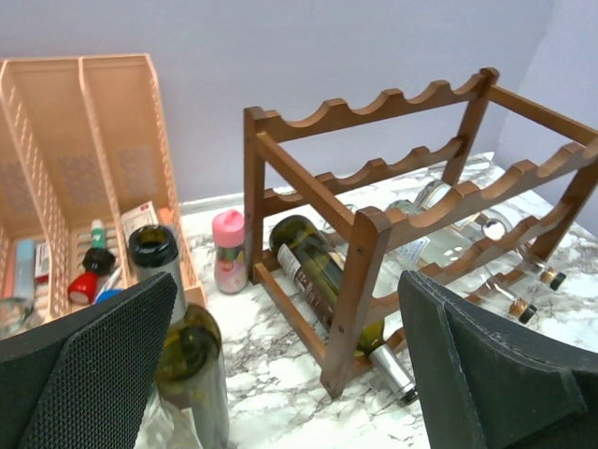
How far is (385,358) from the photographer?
1.563ft

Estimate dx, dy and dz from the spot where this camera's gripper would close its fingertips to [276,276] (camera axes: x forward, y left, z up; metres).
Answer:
(0.474, 0.030, -0.059)

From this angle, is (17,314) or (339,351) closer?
(17,314)

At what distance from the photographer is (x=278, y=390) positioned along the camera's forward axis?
0.48m

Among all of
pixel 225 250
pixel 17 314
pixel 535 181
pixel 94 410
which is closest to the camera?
pixel 94 410

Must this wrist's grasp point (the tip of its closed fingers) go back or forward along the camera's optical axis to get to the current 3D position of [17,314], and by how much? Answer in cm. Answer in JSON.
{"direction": "forward", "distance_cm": 8.8}

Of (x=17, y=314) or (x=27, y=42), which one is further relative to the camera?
(x=27, y=42)

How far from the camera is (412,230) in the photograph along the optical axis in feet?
1.15

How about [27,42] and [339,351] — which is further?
[27,42]

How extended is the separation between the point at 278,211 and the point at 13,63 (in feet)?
1.20

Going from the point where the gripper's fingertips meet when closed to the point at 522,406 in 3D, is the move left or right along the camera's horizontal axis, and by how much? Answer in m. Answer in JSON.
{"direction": "right", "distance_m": 0.043}

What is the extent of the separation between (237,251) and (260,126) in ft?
0.58

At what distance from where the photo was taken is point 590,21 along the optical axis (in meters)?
0.75

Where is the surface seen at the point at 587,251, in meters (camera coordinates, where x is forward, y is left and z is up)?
(0.726, -0.529, -0.049)

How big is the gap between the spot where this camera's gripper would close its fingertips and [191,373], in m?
0.19

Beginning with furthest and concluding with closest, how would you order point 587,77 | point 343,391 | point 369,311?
point 587,77, point 343,391, point 369,311

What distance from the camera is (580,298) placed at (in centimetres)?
63.4

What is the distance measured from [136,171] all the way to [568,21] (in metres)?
0.86

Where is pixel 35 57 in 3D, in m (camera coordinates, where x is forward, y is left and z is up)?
(0.517, 0.335, 0.212)

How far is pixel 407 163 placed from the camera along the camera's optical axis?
646mm

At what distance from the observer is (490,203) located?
1.336ft

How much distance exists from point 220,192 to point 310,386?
0.41 meters

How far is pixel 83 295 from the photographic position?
0.53 meters

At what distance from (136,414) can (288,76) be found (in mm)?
627

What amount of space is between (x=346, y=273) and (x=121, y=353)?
273 mm

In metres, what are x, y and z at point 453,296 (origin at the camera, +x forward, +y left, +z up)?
(0.114, -0.044, -0.021)

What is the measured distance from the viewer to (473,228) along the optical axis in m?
0.64
